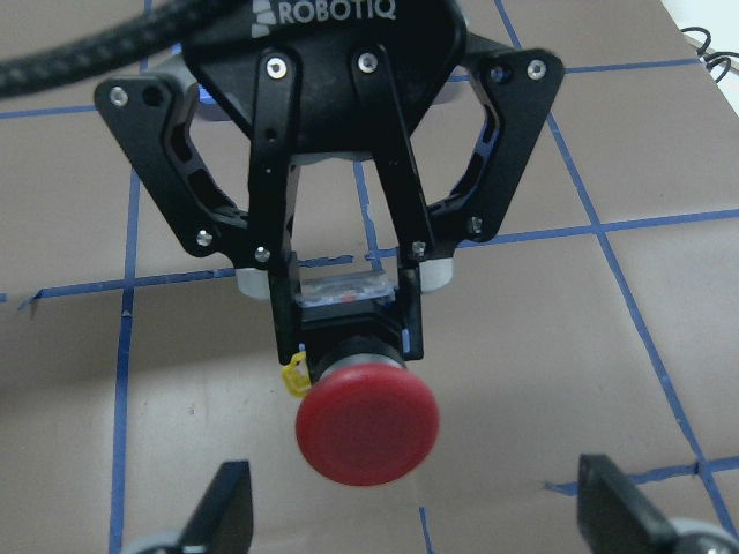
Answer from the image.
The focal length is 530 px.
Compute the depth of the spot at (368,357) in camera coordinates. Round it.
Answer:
6 inches.
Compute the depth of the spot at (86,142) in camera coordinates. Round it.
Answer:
23 inches.
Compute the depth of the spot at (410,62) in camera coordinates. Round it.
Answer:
6 inches.
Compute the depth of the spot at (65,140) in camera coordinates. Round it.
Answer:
23 inches.
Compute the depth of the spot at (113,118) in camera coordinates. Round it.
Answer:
6 inches.
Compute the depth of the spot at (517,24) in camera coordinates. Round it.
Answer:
28 inches.
